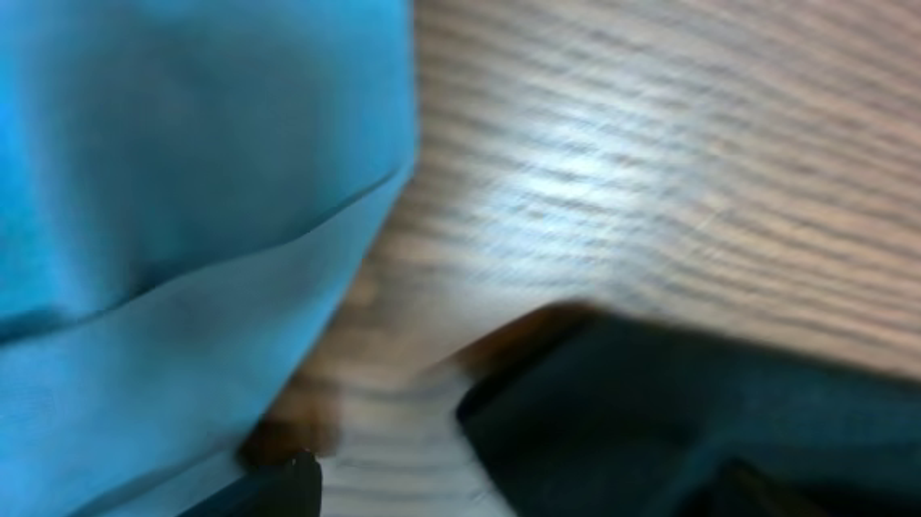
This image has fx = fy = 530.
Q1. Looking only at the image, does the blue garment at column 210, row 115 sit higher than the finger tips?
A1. yes

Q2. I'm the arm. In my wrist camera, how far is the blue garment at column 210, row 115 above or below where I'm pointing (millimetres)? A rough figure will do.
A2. up by 61

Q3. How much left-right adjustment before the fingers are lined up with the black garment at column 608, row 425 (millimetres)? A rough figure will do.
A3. right by 20

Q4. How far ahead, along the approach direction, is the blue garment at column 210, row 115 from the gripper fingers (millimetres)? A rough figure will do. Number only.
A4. 13

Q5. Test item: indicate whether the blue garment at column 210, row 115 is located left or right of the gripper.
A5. left

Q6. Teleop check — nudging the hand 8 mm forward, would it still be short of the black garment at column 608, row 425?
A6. yes

